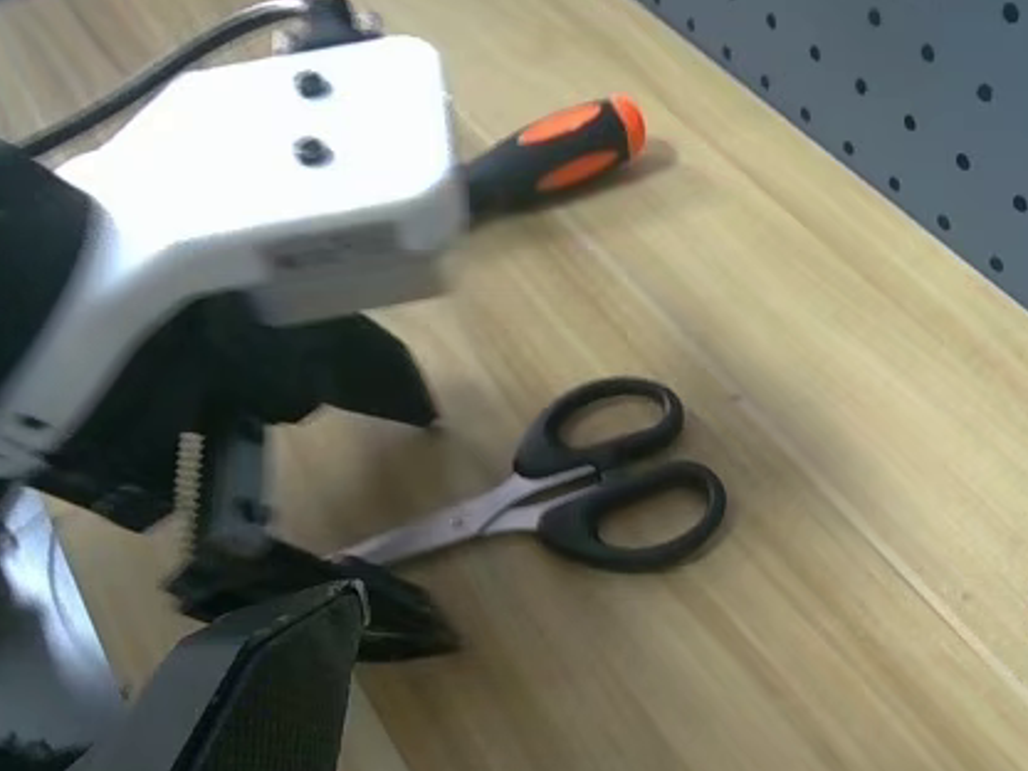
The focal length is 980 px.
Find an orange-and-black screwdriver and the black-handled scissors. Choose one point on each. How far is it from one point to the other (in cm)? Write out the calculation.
Orange-and-black screwdriver: pixel (554, 151), depth ≈ 33.8 cm
Black-handled scissors: pixel (579, 495), depth ≈ 28.6 cm
Offset across the image ≈ 12.1 cm
Depth offset = 33.8 - 28.6 = 5.2 cm
Distance = √(offset across the image² + depth offset²) = √(12.1² + 5.2²) = 13.2 cm
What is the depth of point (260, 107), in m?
0.172
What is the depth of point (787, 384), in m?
0.308
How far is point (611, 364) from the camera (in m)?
0.315
